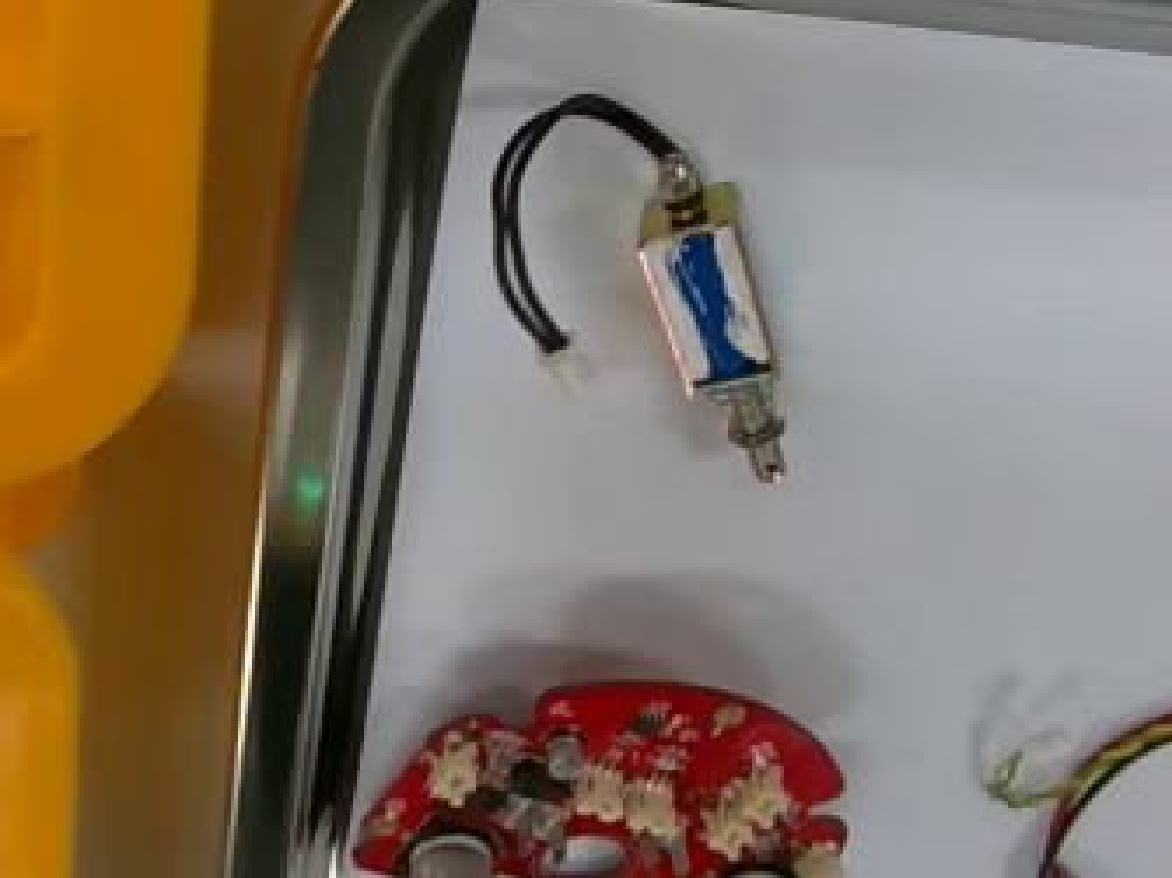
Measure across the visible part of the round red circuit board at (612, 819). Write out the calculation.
Real size ≈ 9.3 cm
Edge pixels: (354, 848), (837, 795)
Apparent size = sqrt((837 - 354)^2 + (848 - 795)^2) = 486 px
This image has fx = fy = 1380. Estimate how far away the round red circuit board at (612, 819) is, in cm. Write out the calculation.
Depth = focal length * real size / apparent size = 1380 * 9.3 / 486 = 26.4 cm
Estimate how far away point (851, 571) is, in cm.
25.5
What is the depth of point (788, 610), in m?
0.257
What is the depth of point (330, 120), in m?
0.181
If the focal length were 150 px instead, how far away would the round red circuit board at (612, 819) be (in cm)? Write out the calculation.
Depth = focal length * real size / apparent size = 150 * 9.3 / 486 = 2.9 cm
